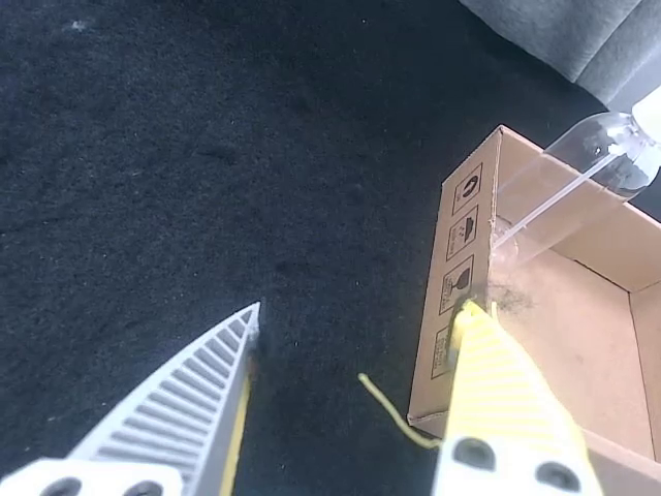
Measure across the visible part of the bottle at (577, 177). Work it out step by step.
Actual size ≈ 4.3 cm
Opposite edges: (555, 141), (601, 216)
Size in the image = √((601 − 555)² + (216 − 141)²) = 88 px
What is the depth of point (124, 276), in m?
0.19
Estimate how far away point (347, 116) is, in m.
0.29
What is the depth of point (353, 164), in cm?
27.2
